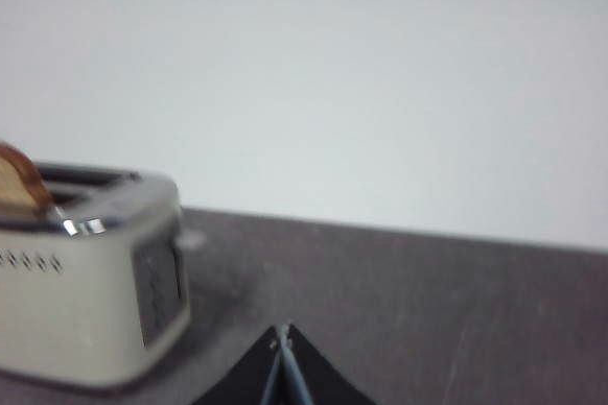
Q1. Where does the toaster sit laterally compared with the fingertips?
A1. Left by 17.3 centimetres.

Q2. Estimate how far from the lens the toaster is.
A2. ~38.3 centimetres.

